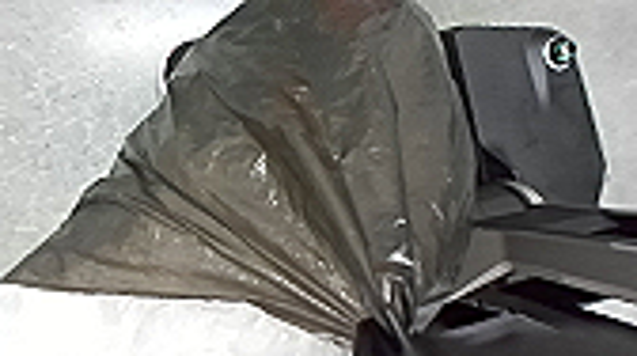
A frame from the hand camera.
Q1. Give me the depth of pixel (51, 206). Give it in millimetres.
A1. Depth: 635 mm.

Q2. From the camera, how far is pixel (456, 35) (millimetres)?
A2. That's 529 mm.

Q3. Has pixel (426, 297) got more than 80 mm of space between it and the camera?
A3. Yes.

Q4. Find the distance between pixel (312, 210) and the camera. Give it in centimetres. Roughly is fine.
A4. Around 14 cm.

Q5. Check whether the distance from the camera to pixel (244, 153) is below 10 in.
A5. Yes.

